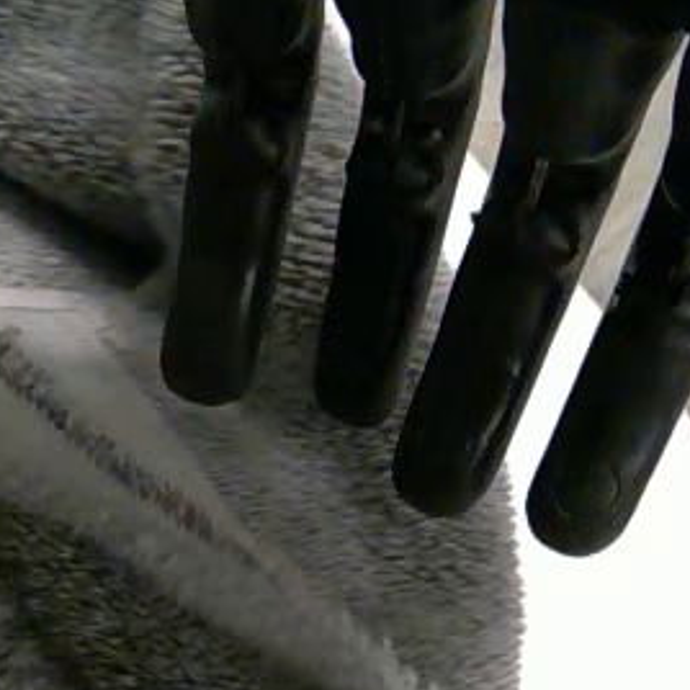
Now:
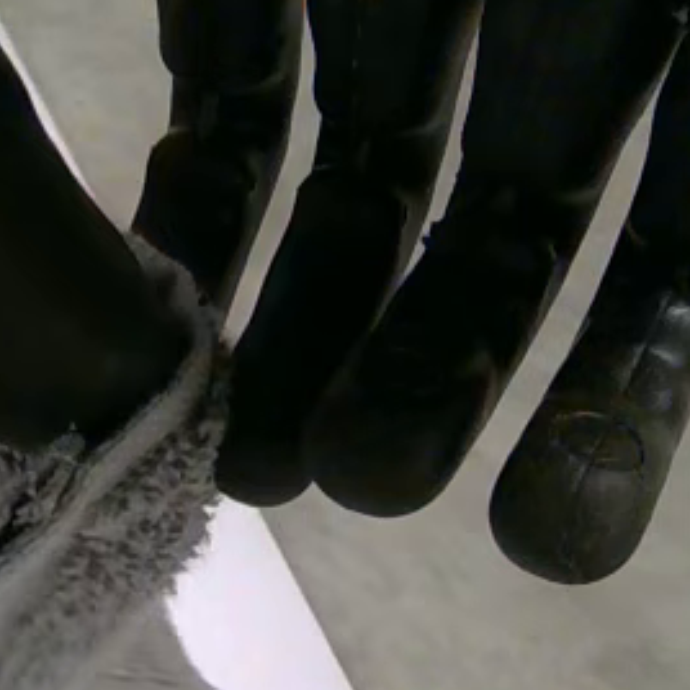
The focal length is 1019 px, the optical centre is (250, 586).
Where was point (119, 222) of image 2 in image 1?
hidden
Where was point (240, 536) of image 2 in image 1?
out of view
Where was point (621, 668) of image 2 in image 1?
out of view
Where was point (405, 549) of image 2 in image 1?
out of view
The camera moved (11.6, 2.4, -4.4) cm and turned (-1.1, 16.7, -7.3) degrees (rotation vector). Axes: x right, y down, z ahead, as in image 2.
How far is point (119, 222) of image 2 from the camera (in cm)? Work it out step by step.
Same point in image 1: hidden, so can't triangulate
Depth by eye: about 72.1 cm
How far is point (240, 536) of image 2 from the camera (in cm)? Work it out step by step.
Same point in image 1: out of view, so can't triangulate
Depth by eye: about 62.9 cm
